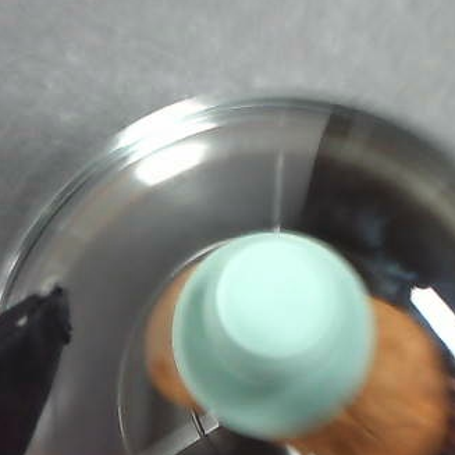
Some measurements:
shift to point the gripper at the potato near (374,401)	2.7 centimetres right, then 5.4 centimetres down
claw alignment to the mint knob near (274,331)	0.1 centimetres left, then 1.2 centimetres down
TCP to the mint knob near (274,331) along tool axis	0.7 centimetres
